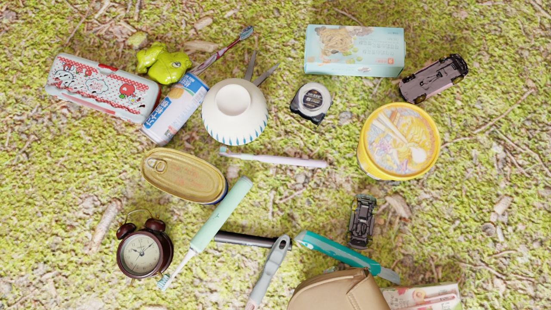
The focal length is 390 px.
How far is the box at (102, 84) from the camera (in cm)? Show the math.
Edge pixels: (49, 70), (156, 106)
Physical span: about 20.1 cm
Apparent span = sqrt((156 - 49)^2 + (106 - 70)^2) = 113 px
Distance from the camera = focal length * physical span / apparent span = 390 * 20.1 / 113 = 69.4 cm
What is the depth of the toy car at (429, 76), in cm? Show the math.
Edge pixels: (401, 95), (465, 62)
Physical span: about 13.0 cm
Apparent span = sqrt((465 - 401)^2 + (95 - 62)^2) = 72 px
Distance from the camera = focal length * physical span / apparent span = 390 * 13.0 / 72 = 70.4 cm
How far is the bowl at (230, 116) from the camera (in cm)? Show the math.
Edge pixels: (200, 113), (268, 113)
Physical span: about 11.4 cm
Apparent span = 268 - 200 = 68 px
Distance from the camera = focal length * physical span / apparent span = 390 * 11.4 / 68 = 65.4 cm
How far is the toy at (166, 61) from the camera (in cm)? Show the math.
Edge pixels: (137, 52), (185, 73)
Physical span: about 9.4 cm
Apparent span = sqrt((185 - 137)^2 + (73 - 52)^2) = 52 px
Distance from the camera = focal length * physical span / apparent span = 390 * 9.4 / 52 = 70.5 cm
